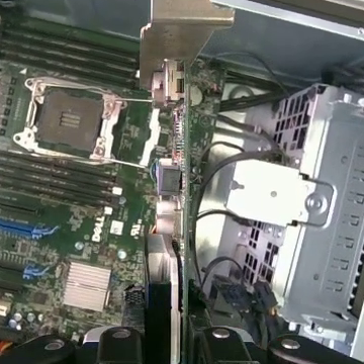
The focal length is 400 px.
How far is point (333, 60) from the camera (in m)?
0.319
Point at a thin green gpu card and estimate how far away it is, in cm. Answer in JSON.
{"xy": [167, 241], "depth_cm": 15.4}
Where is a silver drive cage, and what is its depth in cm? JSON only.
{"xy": [340, 211], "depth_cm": 32.8}
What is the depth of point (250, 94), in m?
0.419
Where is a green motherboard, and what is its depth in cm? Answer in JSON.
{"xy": [58, 190], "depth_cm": 39.8}
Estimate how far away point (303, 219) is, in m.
0.327
